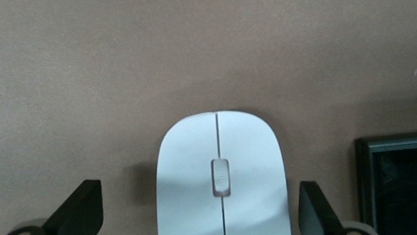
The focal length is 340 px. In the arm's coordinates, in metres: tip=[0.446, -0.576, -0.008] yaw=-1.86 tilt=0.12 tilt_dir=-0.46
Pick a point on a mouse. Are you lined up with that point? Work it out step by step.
Mouse: at (222, 199)
Going straight down, the gripper lands at: (201, 203)
Gap right in the image ~ 0.010 m
Gap up in the image ~ 0.011 m
Image right, in the arm's axes = (cos(yaw), sin(yaw)) = (cos(-1.86), sin(-1.86)) = (-0.285, -0.958)
Image up, in the arm's axes = (-sin(yaw), cos(yaw)) = (0.958, -0.285)
Move = gap right * image right + gap up * image up = 0.010 * (-0.285, -0.958) + 0.011 * (0.958, -0.285) = (0.008, -0.013) m
Target = tip + move = (0.446, -0.576) + (0.008, -0.013) = (0.454, -0.589) m
Length of the move = sqrt(0.008**2 + (-0.013)**2) = 0.015 m
Lined up (within 0.02 m)? 0.015 < 0.02, so yes
